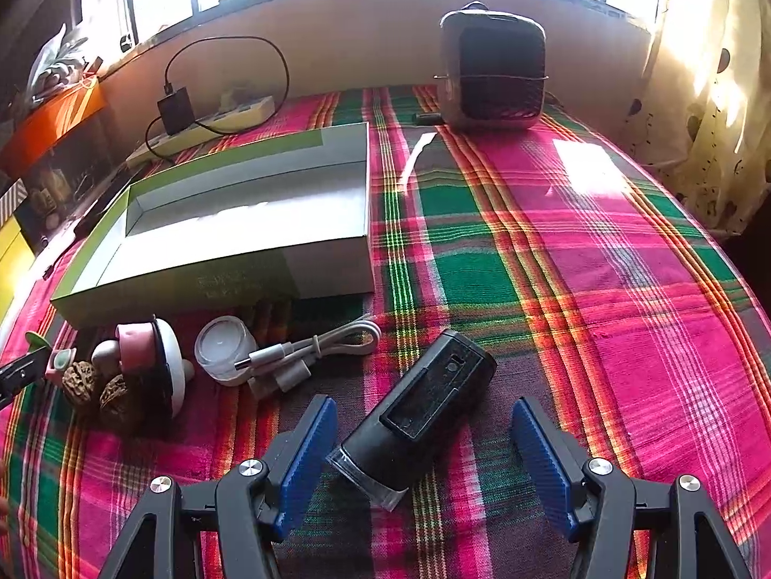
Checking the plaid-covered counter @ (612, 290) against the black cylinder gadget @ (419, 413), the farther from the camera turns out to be the plaid-covered counter.
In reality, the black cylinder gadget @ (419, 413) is 0.026 m wide.
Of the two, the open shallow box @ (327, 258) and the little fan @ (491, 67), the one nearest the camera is the open shallow box.
